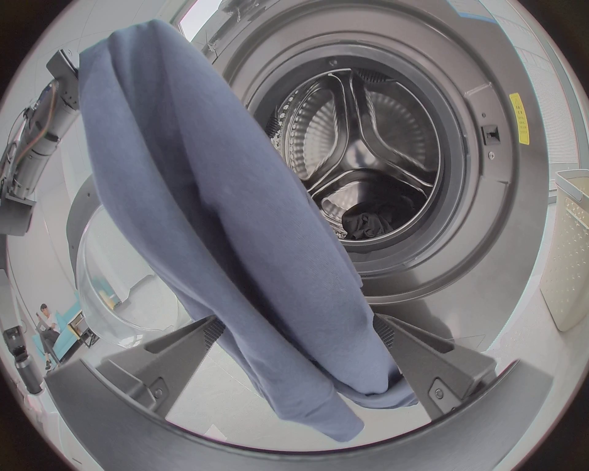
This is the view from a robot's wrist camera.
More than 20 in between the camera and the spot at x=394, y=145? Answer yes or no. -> No
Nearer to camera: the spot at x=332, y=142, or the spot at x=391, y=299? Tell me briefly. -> the spot at x=391, y=299
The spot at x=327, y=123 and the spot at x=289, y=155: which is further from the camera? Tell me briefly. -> The spot at x=289, y=155 is more distant.
